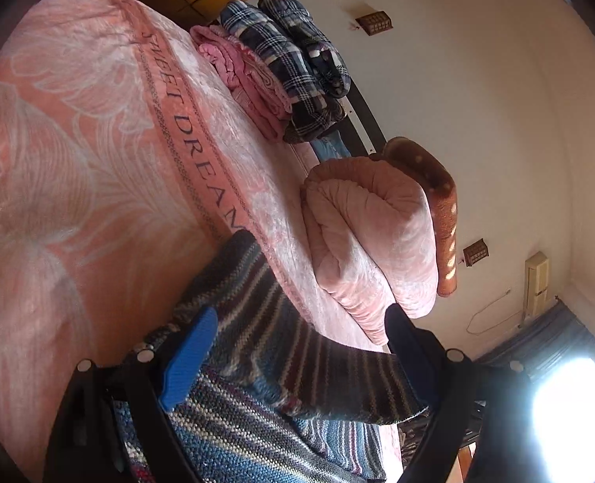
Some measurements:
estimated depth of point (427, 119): 141.7 centimetres.
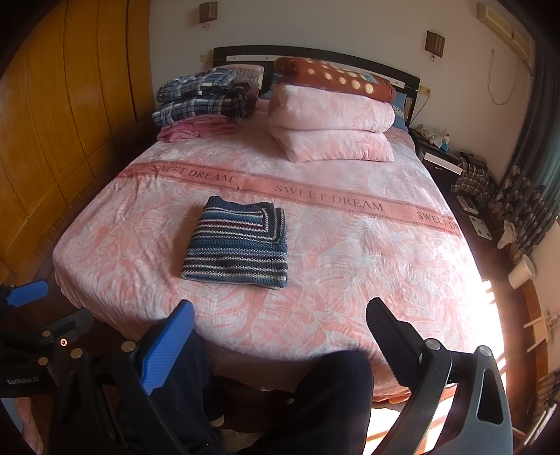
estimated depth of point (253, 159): 92.1 centimetres.
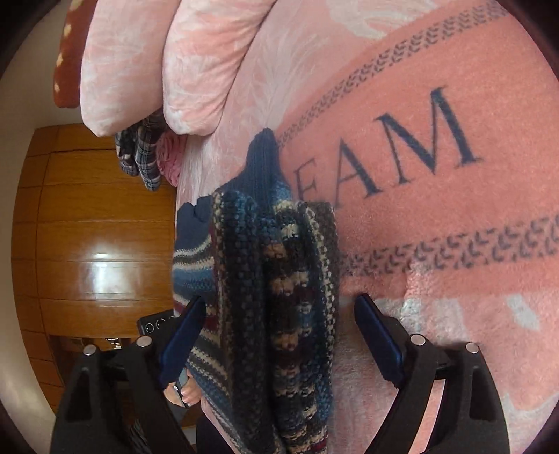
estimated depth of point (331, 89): 11.8 centimetres.
